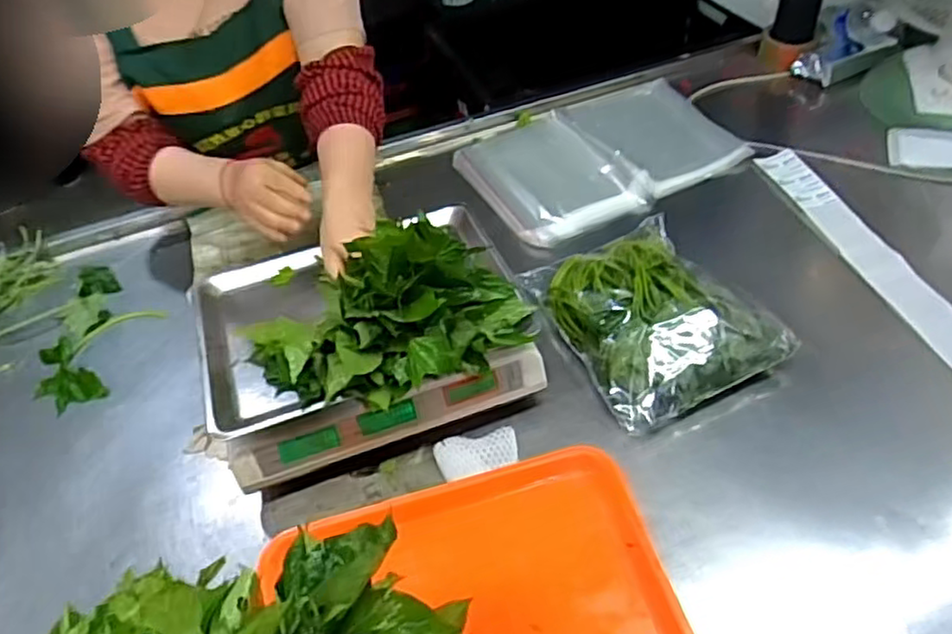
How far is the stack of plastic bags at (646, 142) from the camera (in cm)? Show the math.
Opposite edges: (560, 111), (751, 152)
Real size ≈ 28.1 cm
Size in the image = √((751 - 560)² + (152 - 111)²) = 195 px
Focal length ≈ 690 px
Depth = focal length · real size / size in the image = 690 · 28.1 / 195 = 99.4 cm
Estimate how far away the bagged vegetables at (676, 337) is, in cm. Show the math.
Opposite edges: (518, 278), (798, 346)
Real size ≈ 34.4 cm
Size in the image = √((798 - 518)² + (346 - 278)²) = 288 px
Depth = focal length · real size / size in the image = 690 · 34.4 / 288 = 82.4 cm
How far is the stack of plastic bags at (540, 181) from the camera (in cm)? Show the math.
Opposite edges: (453, 159), (652, 200)
Real size ≈ 31.0 cm
Size in the image = √((652 - 453)² + (200 - 159)²) = 203 px
Depth = focal length · real size / size in the image = 690 · 31.0 / 203 = 105.4 cm
